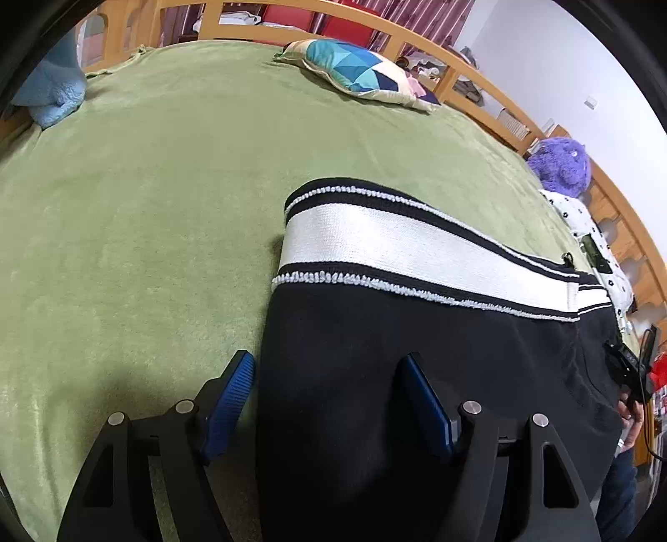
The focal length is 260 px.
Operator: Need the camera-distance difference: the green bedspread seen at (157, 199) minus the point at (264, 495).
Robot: 6.0cm.
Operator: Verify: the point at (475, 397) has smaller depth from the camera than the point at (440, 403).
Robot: No.
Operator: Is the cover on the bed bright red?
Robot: No, the cover on the bed is green.
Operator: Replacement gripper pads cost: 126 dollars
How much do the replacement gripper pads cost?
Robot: The replacement gripper pads cost 126 dollars.
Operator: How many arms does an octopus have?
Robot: An octopus has eight arms.
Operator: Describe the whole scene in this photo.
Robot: A black piece of fabric with a white band and thin white trim lies on a bed with a green cover, with dark gripper fingers reaching in from the bottom. The bed has a light wooden frame, and a patterned pillow and a fluffy purple object sit near its edges. Part of a person's hand can be seen at the right, beside a dark device.
